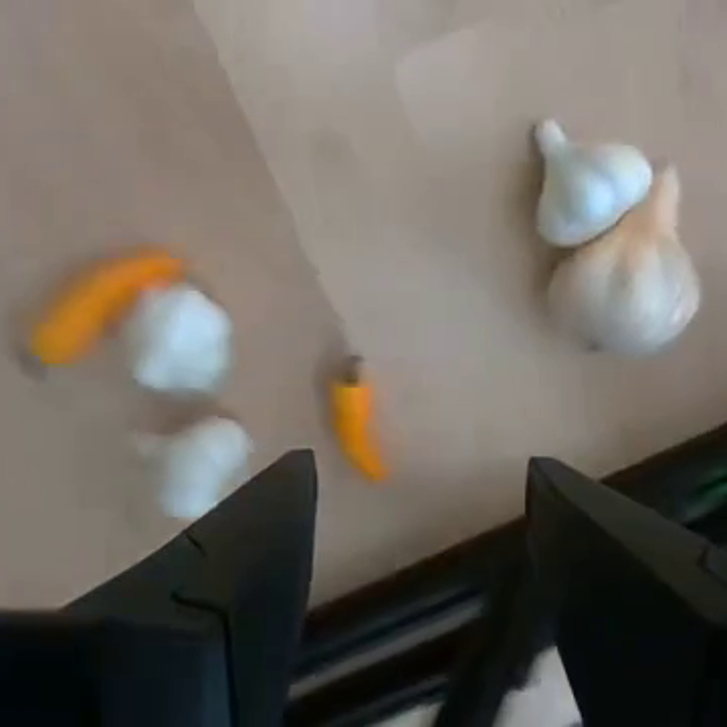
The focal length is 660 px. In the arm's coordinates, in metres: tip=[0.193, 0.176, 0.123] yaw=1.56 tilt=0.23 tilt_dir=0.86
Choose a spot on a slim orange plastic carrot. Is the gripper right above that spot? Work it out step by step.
Slim orange plastic carrot: at (352, 390)
Going straight down, the gripper lands at: (329, 238)
Offset right in the image ≈ 0.006 m
Offset up in the image ≈ -0.053 m
Image right, in the arm's axes = (cos(yaw), sin(yaw)) = (cos(1.56), sin(1.56)) = (0.011, 1.000)
Image up, in the arm's axes = (-sin(yaw), cos(yaw)) = (-1.000, 0.011)
Move = offset right × image right + offset up × image up = 0.006 × (0.011, 1.000) + (-0.053) × (-1.000, 0.011) = (0.053, 0.005) m
Goal = tip + move = (0.193, 0.176) + (0.053, 0.005) = (0.246, 0.181) m
Distance to move = √(0.053² + 0.005²) = 0.053 m
Lined up (within 0.02 m)? 0.053 ≥ 0.02, so no
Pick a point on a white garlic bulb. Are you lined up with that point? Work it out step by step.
White garlic bulb: at (594, 174)
Going straight down, the gripper lands at: (329, 238)
Offset right in the image ≈ 0.079 m
Offset up in the image ≈ 0.024 m
Image right, in the arm's axes = (cos(yaw), sin(yaw)) = (cos(1.56), sin(1.56)) = (0.011, 1.000)
Image up, in the arm's axes = (-sin(yaw), cos(yaw)) = (-1.000, 0.011)
Move = offset right × image right + offset up × image up = 0.079 × (0.011, 1.000) + 0.024 × (-1.000, 0.011) = (-0.023, 0.079) m
Goal = tip + move = (0.193, 0.176) + (-0.023, 0.079) = (0.170, 0.255) m
Distance to move = √((-0.023)² + 0.079²) = 0.082 m
Lined up (within 0.02 m)? 0.082 ≥ 0.02, so no
